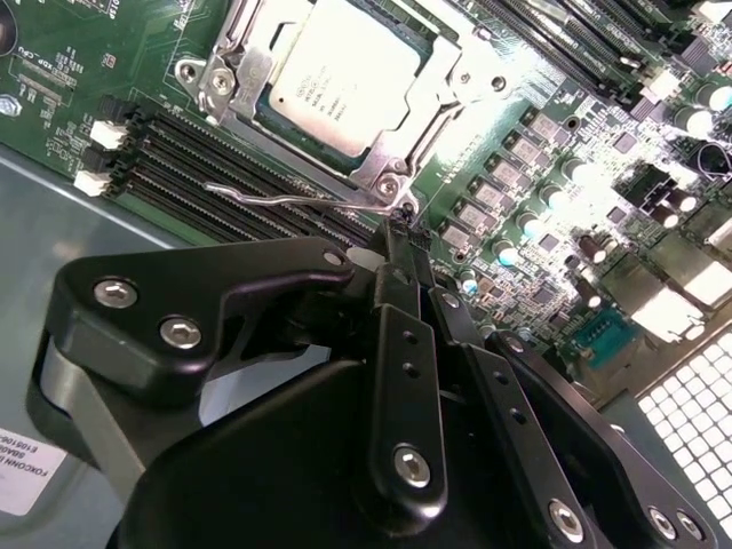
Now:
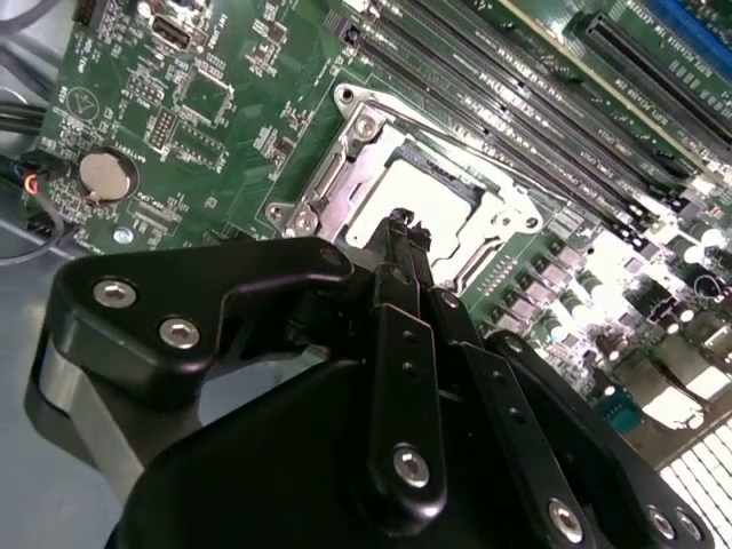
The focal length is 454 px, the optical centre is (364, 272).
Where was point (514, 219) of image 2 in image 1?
[475, 76]
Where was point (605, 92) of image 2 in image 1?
out of view
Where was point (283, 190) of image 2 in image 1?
[193, 42]
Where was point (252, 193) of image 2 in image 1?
[156, 47]
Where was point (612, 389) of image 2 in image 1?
[597, 300]
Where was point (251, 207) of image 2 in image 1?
[157, 67]
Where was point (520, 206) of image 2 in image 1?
[483, 59]
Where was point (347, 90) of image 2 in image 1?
out of view
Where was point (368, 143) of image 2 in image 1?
out of view
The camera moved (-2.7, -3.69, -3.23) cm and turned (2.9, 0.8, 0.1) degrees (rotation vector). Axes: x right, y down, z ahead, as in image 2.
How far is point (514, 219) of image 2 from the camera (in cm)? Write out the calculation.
Match in image 1: (475, 76)
Lens distortion: small
With the camera's turn undone = (475, 76) rotated by (-2.9, -0.8, -0.1) degrees = (466, 103)
Disparity in y = 103 − 219 = -116 px
Pixels from centre = 103 − 272 = -169 px
Depth = (focal length × move down − pixels from centre × move ahead) ÷ disparity = (454 × (-3.69) − (-169) × (-3.23)) ÷ (-116) = (-1675.26 − 545.87) ÷ (-116) = -2221.13 ÷ (-116) = 19.1 cm
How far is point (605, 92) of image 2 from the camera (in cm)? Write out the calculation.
Match in image 1: out of view, so can't triangulate
Depth ≈ 17.0 cm
